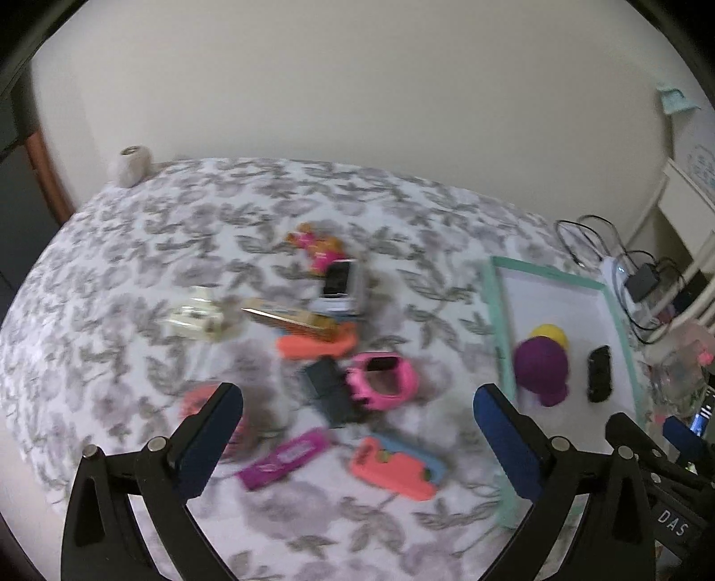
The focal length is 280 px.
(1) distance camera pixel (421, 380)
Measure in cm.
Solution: ~23.7 cm
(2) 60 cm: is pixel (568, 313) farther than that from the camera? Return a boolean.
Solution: False
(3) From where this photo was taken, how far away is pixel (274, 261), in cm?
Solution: ~30.6 cm
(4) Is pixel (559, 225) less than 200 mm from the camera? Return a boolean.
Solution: False
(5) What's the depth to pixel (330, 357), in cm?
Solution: ~20.1 cm
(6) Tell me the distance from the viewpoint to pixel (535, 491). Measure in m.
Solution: ~0.055 m
